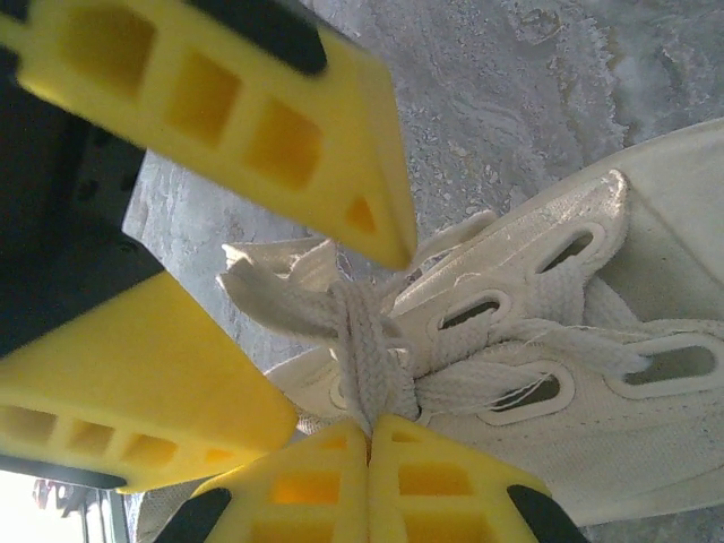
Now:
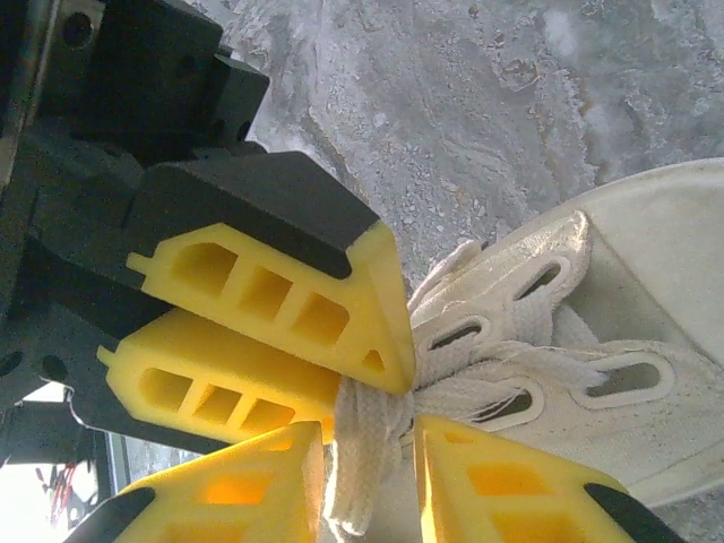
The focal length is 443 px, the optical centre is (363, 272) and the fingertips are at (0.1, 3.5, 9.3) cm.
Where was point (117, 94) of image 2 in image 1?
out of view
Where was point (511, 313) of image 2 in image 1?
[535, 288]
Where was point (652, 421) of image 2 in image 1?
[703, 414]
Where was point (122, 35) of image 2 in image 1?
out of view
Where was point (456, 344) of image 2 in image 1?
[471, 322]
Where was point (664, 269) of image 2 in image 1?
[721, 237]
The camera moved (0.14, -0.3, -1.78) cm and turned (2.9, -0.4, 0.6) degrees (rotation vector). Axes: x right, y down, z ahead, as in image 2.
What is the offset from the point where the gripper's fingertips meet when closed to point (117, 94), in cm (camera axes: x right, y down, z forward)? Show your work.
Same point in image 1: out of view, so can't triangulate
Depth by eye ~ 9.2 cm
Right of the camera = (x - centre x) * depth / focal length = (117 - 363) * 9.2 / 443 = -5.1 cm
Down from the camera = (y - centre y) * depth / focal length = (94 - 272) * 9.2 / 443 = -3.7 cm
Offset = (right, down, depth) - fingertips = (-5.1, -3.7, 9.2) - (0.1, 3.5, 9.3) = (-5.2, -7.2, -0.1) cm
If I closed now, would that point be between the fingertips? no
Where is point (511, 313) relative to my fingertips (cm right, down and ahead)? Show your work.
Same point in image 1: (535, 288)
Lens distortion: small
With the camera's turn undone = (535, 288) rotated by (-2.9, 0.4, -0.6) degrees = (539, 309)
Shift in x = 539 - 511 = 28 px
Pixels from centre = 539 - 363 = 176 px
Depth = (focal length * move right - pixels from centre * move ahead) / shift = (443 * 0.14 - 176 * (-1.78)) / 28 = (62.02 - (-313.28)) / 28 = 375.3 / 28 = 13.4 cm
Right of the camera = (x - centre x) * depth / focal length = (511 - 363) * 13.4 / 443 = 4.5 cm
Down from the camera = (y - centre y) * depth / focal length = (313 - 272) * 13.4 / 443 = 1.2 cm
Offset = (right, down, depth) - fingertips = (4.5, 1.2, 13.4) - (0.1, 3.5, 9.3) = (4.4, -2.3, 4.1) cm
If I closed now, would that point be between the fingertips? no
